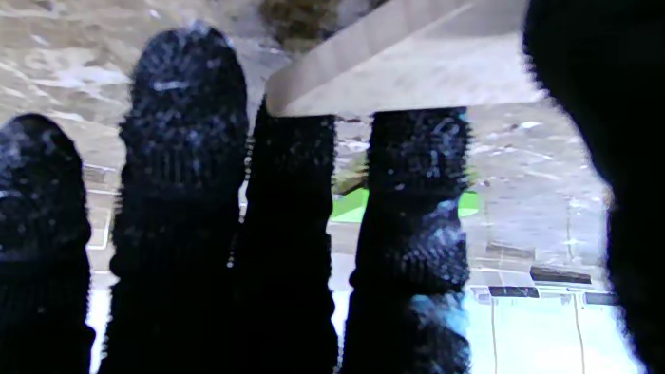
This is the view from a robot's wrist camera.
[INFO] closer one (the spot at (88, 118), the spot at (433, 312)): The spot at (433, 312).
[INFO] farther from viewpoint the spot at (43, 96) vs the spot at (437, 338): The spot at (43, 96).
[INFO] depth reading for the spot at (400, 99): 10.7 cm.
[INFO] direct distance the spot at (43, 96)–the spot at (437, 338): 11.7 cm.
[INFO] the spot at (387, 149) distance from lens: 11.5 cm.
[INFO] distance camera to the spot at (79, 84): 12.6 cm.
